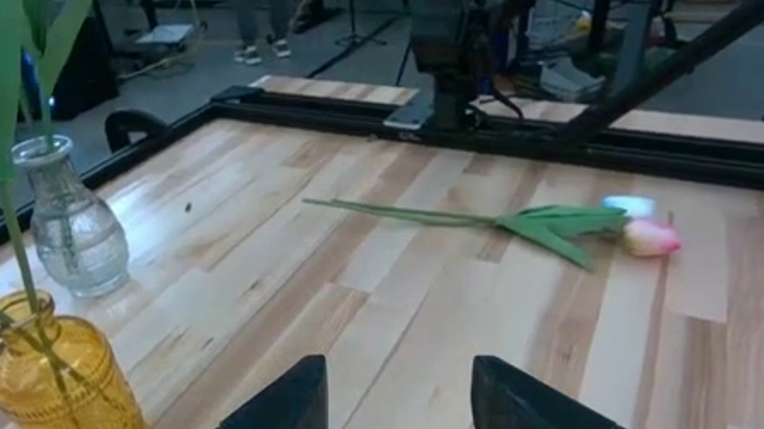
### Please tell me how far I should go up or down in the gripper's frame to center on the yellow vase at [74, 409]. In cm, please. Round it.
down: 11

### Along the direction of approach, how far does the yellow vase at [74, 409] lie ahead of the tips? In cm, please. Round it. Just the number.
16

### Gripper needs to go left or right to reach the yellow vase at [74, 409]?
left

